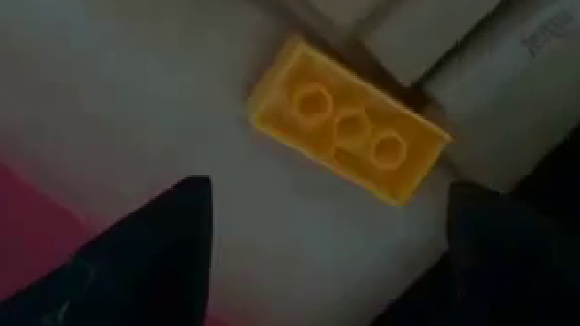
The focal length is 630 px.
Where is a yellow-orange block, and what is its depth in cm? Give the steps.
Location: (350, 121)
Opposite edges: (265, 74), (423, 175)
Apparent size = √((423 − 265)² + (175 − 74)²) = 188 px
Physical size ≈ 6.7 cm
Depth = focal length × physical size ÷ apparent size = 630 × 6.7 ÷ 188 = 22.5 cm
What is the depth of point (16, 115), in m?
0.222
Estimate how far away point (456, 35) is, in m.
0.218
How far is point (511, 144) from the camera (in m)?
0.250
